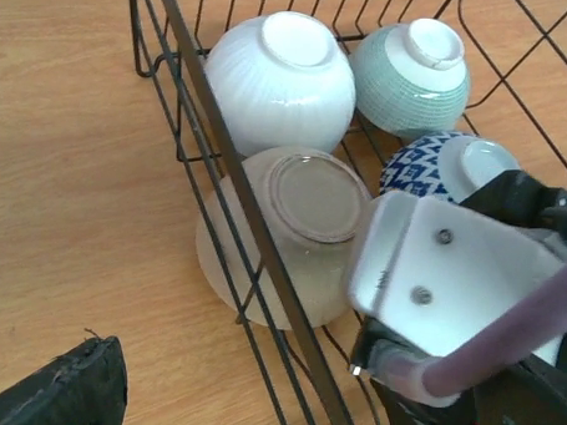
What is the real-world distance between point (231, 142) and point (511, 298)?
0.115 metres

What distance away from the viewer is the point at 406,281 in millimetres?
152

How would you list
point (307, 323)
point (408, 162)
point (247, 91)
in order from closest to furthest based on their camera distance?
point (307, 323), point (247, 91), point (408, 162)

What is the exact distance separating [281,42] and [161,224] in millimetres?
145

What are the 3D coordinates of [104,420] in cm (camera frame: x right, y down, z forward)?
(-3.2, 3.7, 8.9)

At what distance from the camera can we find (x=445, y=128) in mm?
398

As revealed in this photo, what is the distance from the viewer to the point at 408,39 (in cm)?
37.1

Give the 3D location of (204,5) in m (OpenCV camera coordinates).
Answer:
(-0.072, -0.191, 0.445)

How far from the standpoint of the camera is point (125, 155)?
35.0 cm

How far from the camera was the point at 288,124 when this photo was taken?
322 mm

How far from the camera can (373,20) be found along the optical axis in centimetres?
50.0

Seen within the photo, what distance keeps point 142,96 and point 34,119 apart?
78 mm

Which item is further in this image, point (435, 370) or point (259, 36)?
point (259, 36)

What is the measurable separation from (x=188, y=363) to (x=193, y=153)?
151 mm

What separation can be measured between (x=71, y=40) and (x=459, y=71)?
30.9cm

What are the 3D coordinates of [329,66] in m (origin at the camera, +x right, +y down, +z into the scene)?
(0.031, -0.099, 0.327)

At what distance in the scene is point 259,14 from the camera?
454 mm

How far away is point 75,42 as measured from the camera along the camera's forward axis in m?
0.384

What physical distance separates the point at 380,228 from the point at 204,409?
7.27 inches

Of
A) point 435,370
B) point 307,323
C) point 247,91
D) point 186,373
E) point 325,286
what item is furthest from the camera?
point 247,91

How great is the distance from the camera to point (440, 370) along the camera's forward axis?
0.100m

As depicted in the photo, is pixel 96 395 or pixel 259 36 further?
pixel 259 36

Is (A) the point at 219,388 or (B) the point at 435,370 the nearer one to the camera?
(B) the point at 435,370
